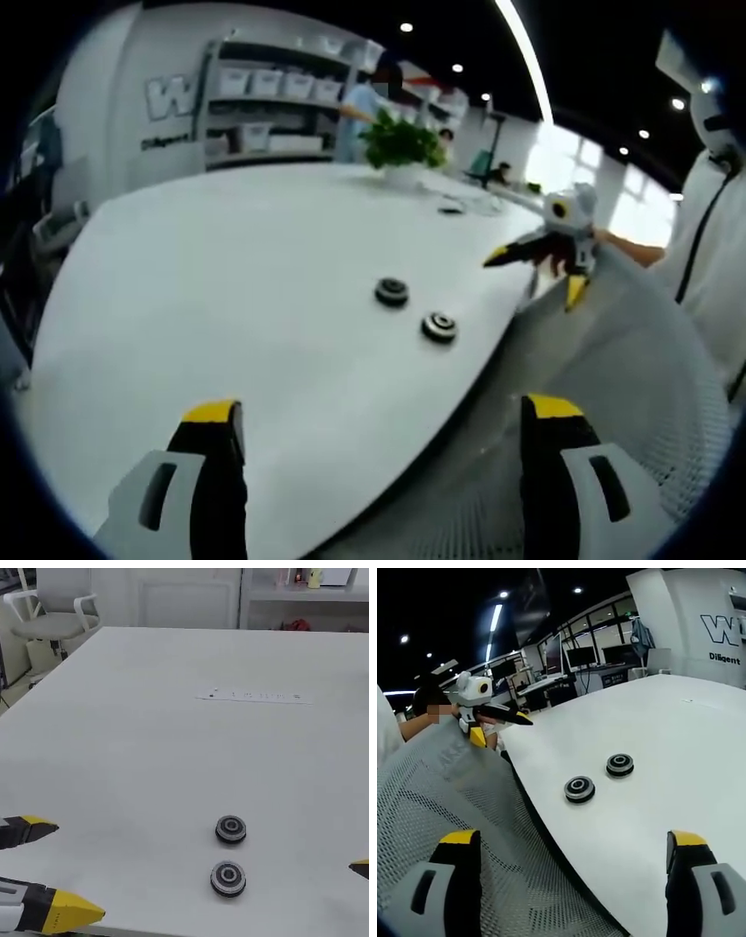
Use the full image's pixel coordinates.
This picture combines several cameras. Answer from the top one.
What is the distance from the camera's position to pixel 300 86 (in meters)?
1.641

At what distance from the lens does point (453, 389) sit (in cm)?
22.0

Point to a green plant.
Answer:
(402, 139)

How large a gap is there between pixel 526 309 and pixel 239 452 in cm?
42.1

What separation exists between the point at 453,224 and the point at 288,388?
62.4 centimetres

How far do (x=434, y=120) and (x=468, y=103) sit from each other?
4.014 ft

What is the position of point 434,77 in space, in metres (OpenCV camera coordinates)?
(0.955, -3.566, 3.047)

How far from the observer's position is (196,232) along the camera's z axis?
0.371 meters

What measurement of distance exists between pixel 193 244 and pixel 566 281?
24.55 inches

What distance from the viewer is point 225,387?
17.0 cm

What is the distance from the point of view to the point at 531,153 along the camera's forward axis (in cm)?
378.5

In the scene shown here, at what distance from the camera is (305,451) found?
0.480ft

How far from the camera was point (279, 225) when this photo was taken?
1.480ft

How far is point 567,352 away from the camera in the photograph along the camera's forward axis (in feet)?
0.643

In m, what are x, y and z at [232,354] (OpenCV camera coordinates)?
(-0.136, 0.064, 0.198)

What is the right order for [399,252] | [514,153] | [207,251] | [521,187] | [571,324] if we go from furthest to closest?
[514,153] → [521,187] → [399,252] → [207,251] → [571,324]

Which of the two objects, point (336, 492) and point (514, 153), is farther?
point (514, 153)

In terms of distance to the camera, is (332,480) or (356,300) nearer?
(332,480)
